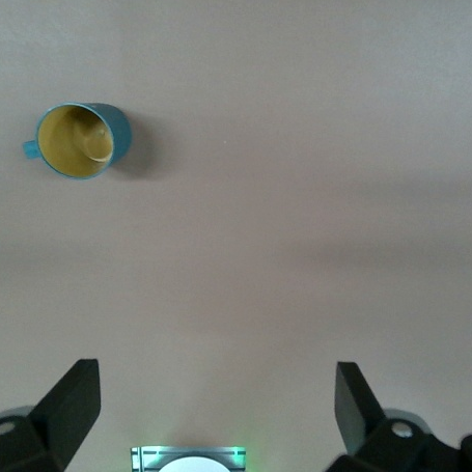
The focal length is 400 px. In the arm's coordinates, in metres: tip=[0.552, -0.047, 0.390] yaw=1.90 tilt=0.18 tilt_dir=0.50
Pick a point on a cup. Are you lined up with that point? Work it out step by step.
Cup: at (83, 137)
Where the gripper would land: (228, 184)
Error right in the image ≈ -0.184 m
Error up in the image ≈ 0.065 m
Image right, in the arm's axes = (cos(yaw), sin(yaw)) = (cos(1.90), sin(1.90)) = (-0.323, 0.946)
Image up, in the arm's axes = (-sin(yaw), cos(yaw)) = (-0.946, -0.323)
Move = error right · image right + error up · image up = -0.184 · (-0.323, 0.946) + 0.065 · (-0.946, -0.323) = (-0.002, -0.195) m
Goal = tip + move = (0.552, -0.047) + (-0.002, -0.195) = (0.550, -0.242) m
Distance to move = √((-0.002)² + (-0.195)²) = 0.195 m
Lined up (within 0.02 m)? 0.195 ≥ 0.02, so no
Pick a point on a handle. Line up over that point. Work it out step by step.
Handle: at (30, 147)
Where the gripper would land: (228, 184)
Error right in the image ≈ -0.217 m
Error up in the image ≈ 0.060 m
Image right, in the arm's axes = (cos(yaw), sin(yaw)) = (cos(1.90), sin(1.90)) = (-0.323, 0.946)
Image up, in the arm's axes = (-sin(yaw), cos(yaw)) = (-0.946, -0.323)
Move = error right · image right + error up · image up = -0.217 · (-0.323, 0.946) + 0.060 · (-0.946, -0.323) = (0.013, -0.225) m
Goal = tip + move = (0.552, -0.047) + (0.013, -0.225) = (0.565, -0.272) m
Distance to move = √(0.013² + (-0.225)²) = 0.225 m
Lined up before the move (within 0.02 m)? 0.225 ≥ 0.02, so no
